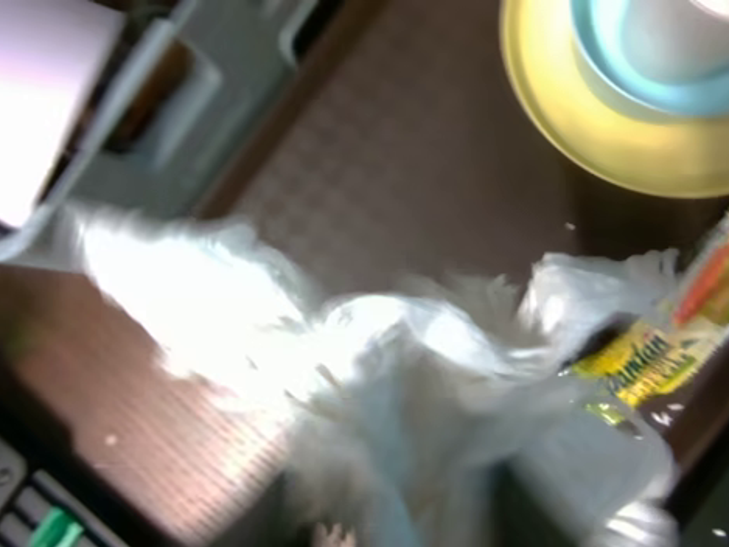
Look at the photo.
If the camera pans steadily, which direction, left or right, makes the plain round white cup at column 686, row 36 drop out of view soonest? left
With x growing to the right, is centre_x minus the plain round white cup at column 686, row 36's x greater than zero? no
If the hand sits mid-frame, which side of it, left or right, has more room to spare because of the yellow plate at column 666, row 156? left
